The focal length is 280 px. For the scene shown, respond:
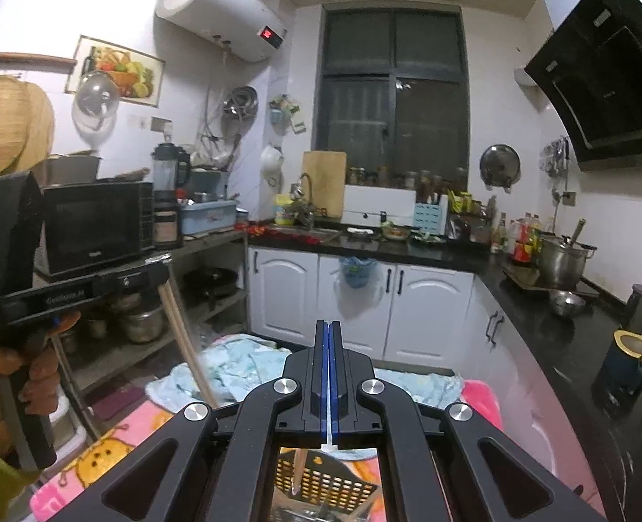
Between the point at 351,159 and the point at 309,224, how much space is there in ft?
1.97

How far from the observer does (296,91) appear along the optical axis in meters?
1.86

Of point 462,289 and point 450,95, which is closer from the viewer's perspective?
point 462,289

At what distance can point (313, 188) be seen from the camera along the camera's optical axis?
6.376ft

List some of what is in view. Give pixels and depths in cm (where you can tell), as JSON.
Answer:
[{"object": "pink cartoon blanket", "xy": [99, 455]}, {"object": "microwave", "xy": [95, 229], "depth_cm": 68.7}, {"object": "black counter", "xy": [560, 326], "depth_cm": 57.1}]

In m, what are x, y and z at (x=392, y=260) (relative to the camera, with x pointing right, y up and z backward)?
(0.358, 0.001, -1.381)

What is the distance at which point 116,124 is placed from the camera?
0.96 meters

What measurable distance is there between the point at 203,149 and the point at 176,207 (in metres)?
0.71

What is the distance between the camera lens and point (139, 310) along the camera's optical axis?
3.092 ft

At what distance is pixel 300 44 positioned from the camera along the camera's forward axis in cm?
176.0

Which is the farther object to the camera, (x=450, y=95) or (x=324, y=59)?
(x=324, y=59)

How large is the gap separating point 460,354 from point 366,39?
2340mm

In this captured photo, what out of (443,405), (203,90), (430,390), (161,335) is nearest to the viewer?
(443,405)

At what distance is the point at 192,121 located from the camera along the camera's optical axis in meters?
1.42

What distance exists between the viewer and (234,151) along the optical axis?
1.74 m

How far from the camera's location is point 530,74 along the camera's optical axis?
0.83 m

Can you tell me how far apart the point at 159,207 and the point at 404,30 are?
7.106 ft

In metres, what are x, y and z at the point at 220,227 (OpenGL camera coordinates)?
(-0.531, 0.177, -1.434)
